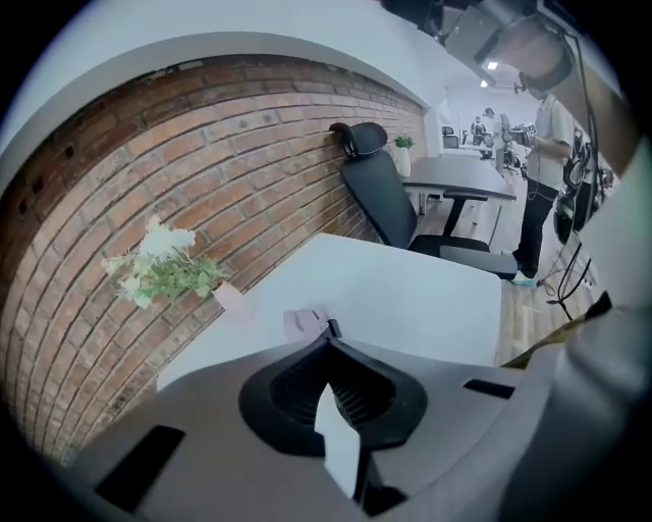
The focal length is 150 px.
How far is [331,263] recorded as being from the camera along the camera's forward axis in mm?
471

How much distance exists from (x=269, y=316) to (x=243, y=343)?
96mm

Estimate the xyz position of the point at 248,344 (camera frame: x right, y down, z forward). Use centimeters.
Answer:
(-19.3, 20.6, 33.4)

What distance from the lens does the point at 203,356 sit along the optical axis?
1.090 feet

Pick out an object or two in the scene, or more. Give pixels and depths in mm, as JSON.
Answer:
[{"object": "red brick wall", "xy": [234, 154], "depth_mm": 350}, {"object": "pale lilac folded fabric umbrella", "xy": [303, 322], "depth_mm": 252}, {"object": "white rectangular counter", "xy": [417, 292], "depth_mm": 306}]

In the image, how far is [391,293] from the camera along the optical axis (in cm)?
32.7

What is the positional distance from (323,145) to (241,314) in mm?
684

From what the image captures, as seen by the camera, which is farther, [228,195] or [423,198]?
[423,198]

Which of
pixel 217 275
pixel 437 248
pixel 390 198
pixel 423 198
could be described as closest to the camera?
pixel 217 275

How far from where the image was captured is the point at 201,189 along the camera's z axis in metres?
0.319

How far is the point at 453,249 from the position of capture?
39.0cm

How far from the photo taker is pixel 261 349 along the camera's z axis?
31.5cm

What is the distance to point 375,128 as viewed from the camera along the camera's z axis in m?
0.578

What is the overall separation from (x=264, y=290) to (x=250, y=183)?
0.338 m

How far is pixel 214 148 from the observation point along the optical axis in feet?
1.002

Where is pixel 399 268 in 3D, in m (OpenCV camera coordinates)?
(0.191, 0.018, 0.370)

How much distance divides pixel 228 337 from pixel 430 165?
176.9cm

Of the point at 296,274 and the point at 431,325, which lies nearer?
the point at 431,325
